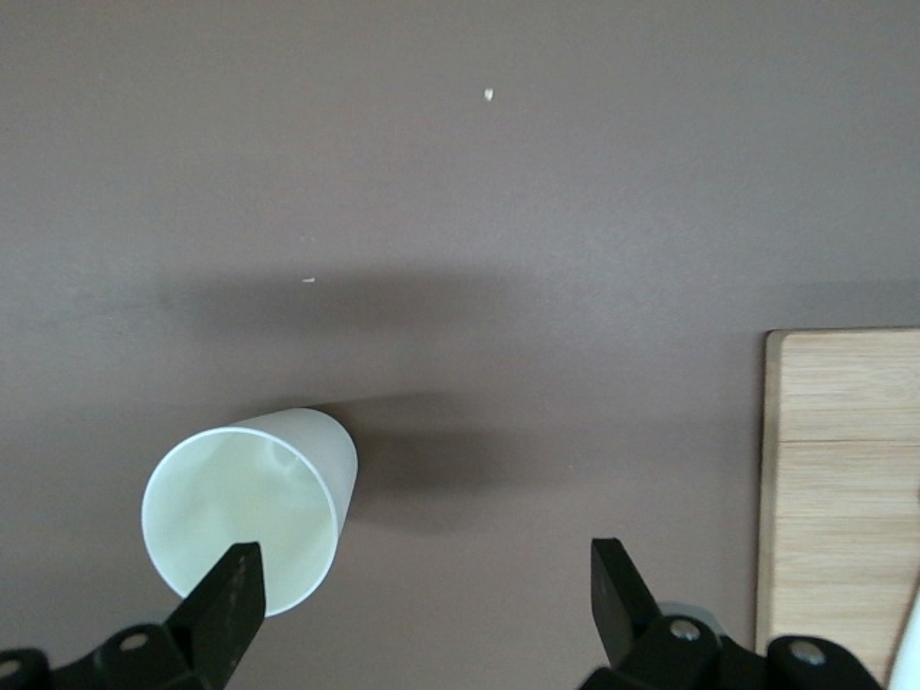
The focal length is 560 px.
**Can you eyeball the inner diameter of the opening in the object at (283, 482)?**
7.2 cm

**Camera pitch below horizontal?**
83 deg

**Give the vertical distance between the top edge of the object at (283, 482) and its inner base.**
7.7 cm

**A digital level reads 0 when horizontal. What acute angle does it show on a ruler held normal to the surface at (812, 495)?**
90 deg

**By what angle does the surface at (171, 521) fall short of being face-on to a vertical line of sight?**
79 deg

